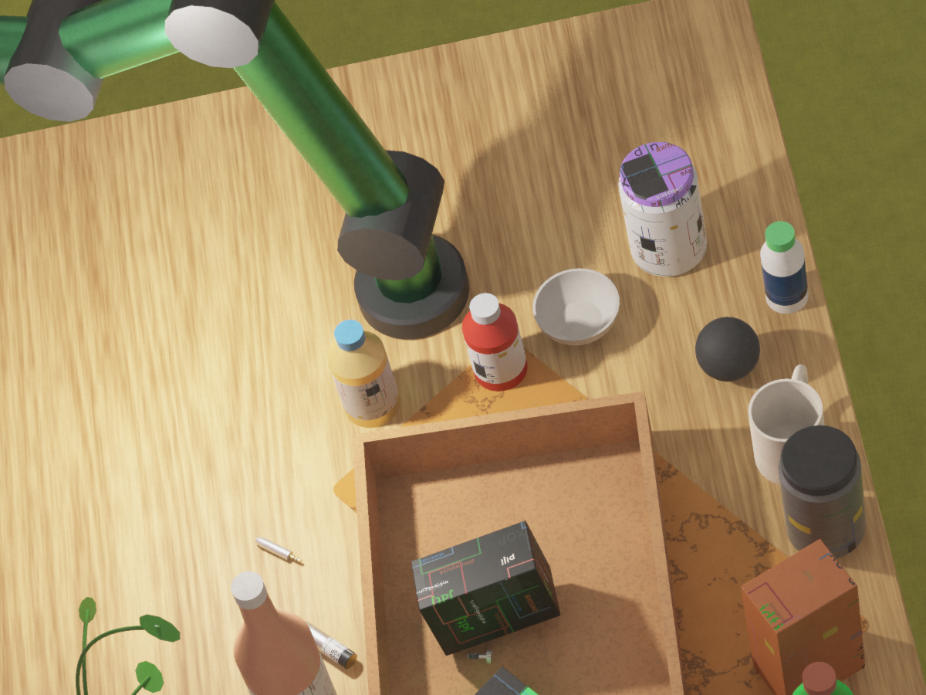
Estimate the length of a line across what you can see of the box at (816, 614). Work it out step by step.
Physical size ~ 10.8 cm
Edge pixels: (747, 626), (858, 608)
Size in pixels = sqrt((858 - 747)**2 + (626 - 608)**2) = 112 px
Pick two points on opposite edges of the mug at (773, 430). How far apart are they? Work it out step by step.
Physical size ~ 9.0 cm
Edge pixels: (754, 456), (807, 384)
Size in pixels = sqrt((807 - 754)**2 + (456 - 384)**2) = 89 px
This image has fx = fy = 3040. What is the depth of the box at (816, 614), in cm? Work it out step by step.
Distance from the camera = focal length * physical size / size in pixels = 3040 * 10.8 / 112 = 293.1 cm
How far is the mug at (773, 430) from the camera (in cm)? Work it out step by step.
Distance from the camera = focal length * physical size / size in pixels = 3040 * 9.0 / 89 = 307.4 cm
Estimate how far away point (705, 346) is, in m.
3.106
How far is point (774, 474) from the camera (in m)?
3.056
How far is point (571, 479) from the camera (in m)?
3.106
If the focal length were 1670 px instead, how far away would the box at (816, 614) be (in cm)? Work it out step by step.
Distance from the camera = focal length * physical size / size in pixels = 1670 * 10.8 / 112 = 161.0 cm
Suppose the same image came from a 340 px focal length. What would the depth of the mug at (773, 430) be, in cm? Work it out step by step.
Distance from the camera = focal length * physical size / size in pixels = 340 * 9.0 / 89 = 34.4 cm
